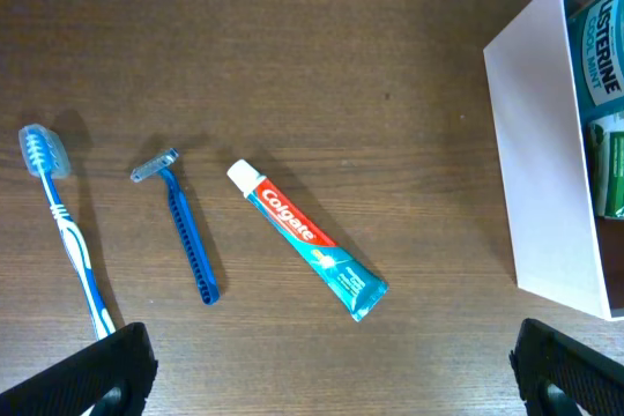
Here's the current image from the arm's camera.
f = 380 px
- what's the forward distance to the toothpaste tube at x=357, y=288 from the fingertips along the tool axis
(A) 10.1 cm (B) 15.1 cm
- (B) 15.1 cm
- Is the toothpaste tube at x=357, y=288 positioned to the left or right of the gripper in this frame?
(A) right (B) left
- (A) right
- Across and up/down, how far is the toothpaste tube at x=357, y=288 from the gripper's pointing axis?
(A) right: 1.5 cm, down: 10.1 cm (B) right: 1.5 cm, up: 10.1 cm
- (A) right: 1.5 cm, down: 10.1 cm
